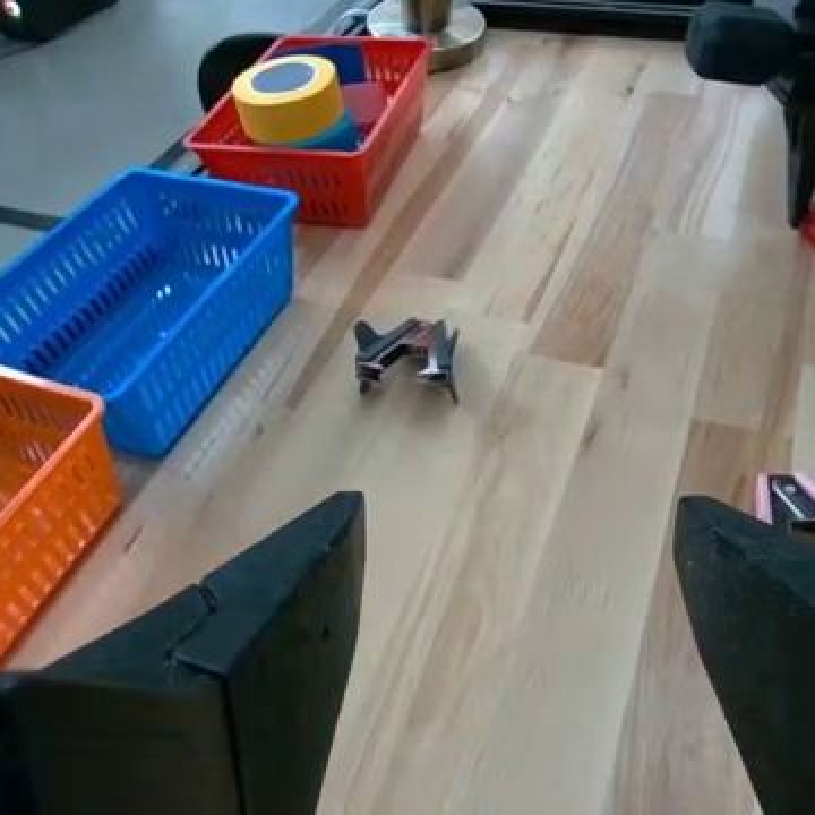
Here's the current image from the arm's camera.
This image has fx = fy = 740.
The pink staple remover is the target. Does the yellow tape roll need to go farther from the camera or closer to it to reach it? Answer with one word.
closer
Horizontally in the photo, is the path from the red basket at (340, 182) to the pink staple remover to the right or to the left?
right
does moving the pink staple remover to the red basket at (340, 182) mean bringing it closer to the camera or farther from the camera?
farther
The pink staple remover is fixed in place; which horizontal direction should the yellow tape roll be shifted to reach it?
right
